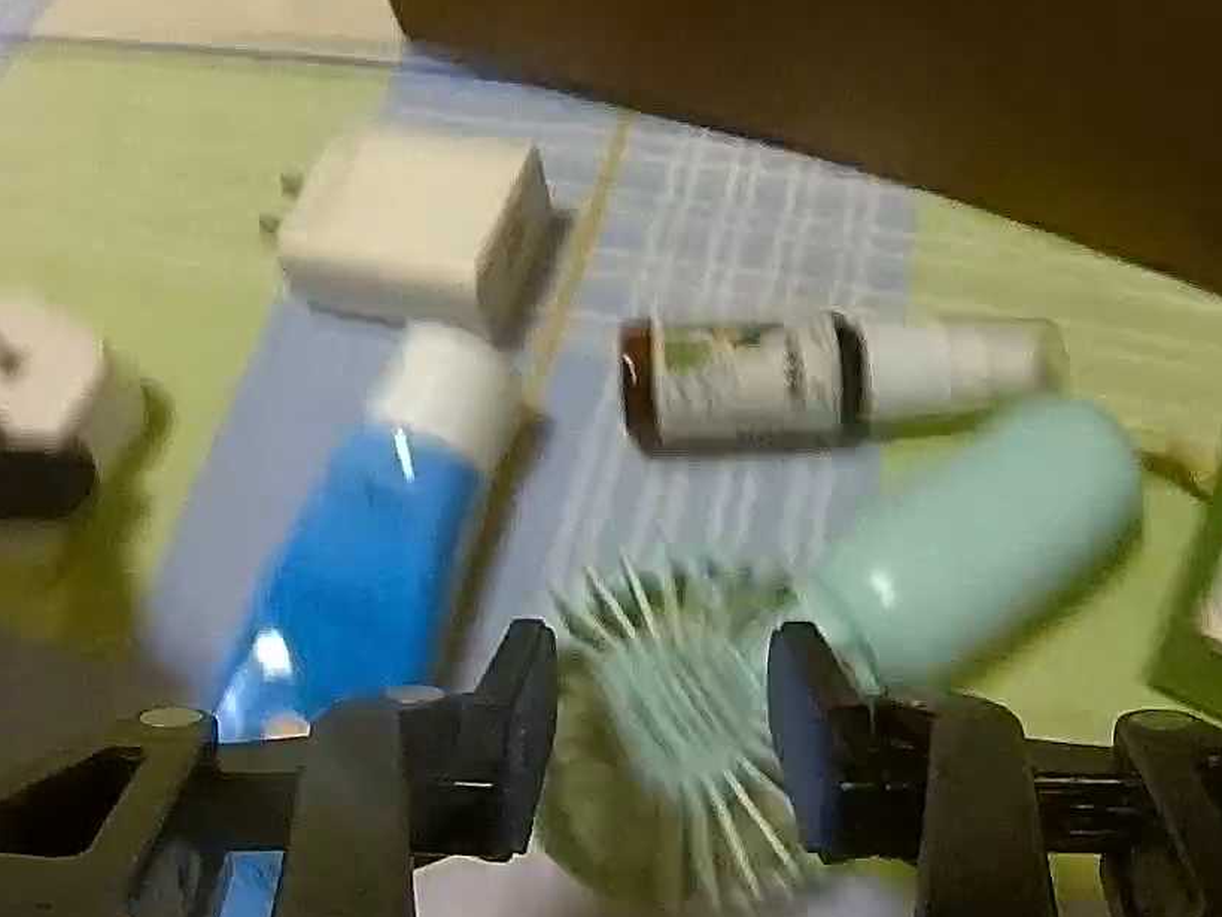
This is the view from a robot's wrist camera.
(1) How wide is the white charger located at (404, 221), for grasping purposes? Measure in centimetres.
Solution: About 6 centimeters
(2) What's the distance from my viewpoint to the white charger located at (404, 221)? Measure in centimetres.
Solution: About 24 centimeters
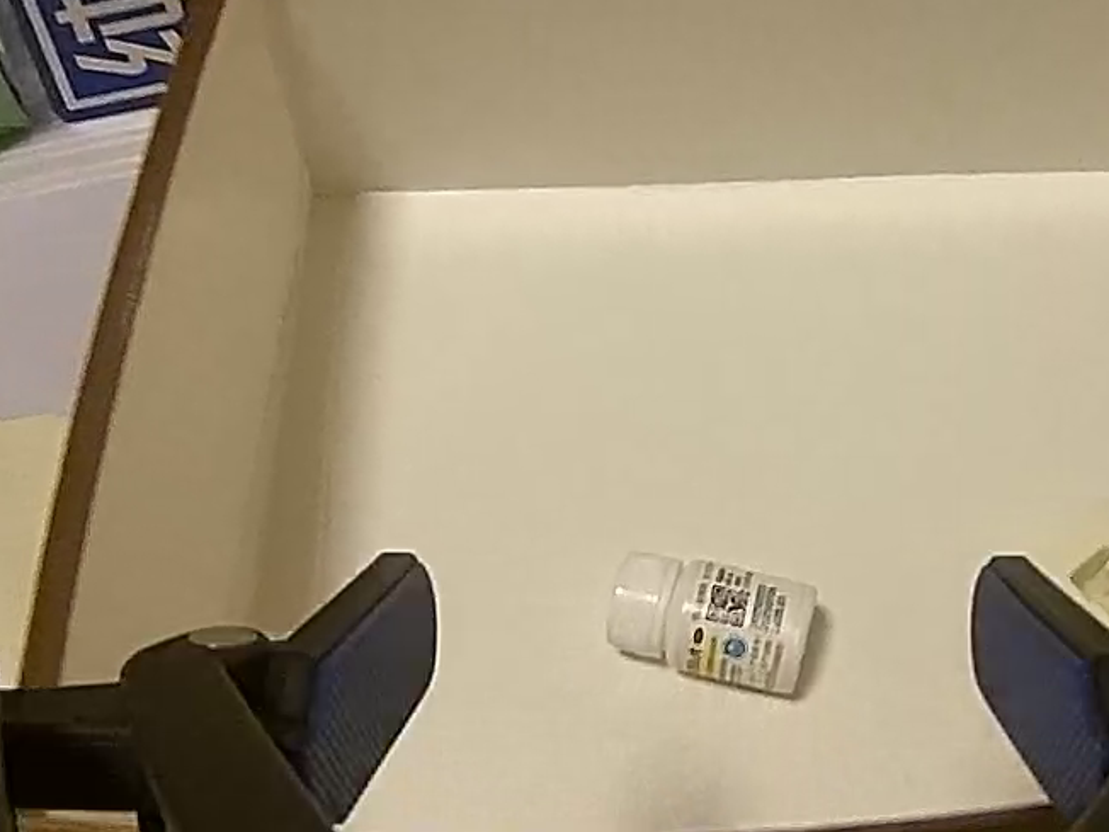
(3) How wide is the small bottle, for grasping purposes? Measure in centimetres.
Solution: About 3 centimeters
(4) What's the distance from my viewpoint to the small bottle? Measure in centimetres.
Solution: About 29 centimeters
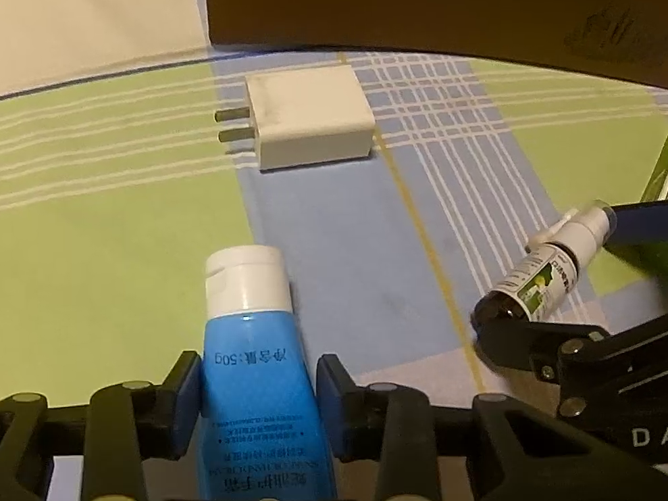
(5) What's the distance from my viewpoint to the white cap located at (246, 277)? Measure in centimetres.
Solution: About 16 centimeters
